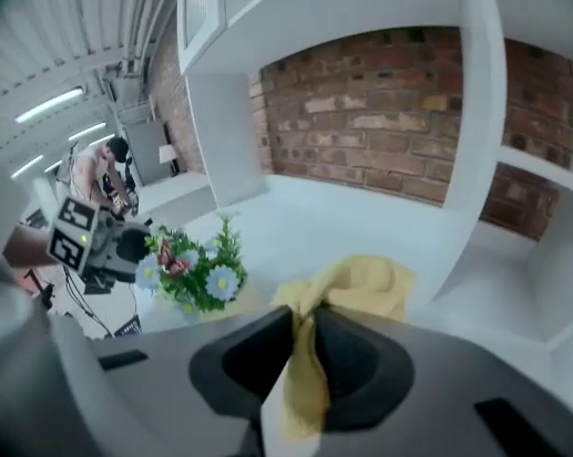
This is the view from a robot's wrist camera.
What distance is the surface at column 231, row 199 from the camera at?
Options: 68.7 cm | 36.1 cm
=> 68.7 cm
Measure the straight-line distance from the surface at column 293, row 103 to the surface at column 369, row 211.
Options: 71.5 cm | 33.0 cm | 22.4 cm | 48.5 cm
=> 48.5 cm
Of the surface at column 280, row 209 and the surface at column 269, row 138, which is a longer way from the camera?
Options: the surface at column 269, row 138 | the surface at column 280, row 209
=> the surface at column 269, row 138
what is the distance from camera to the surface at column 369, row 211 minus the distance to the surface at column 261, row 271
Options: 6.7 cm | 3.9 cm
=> 6.7 cm
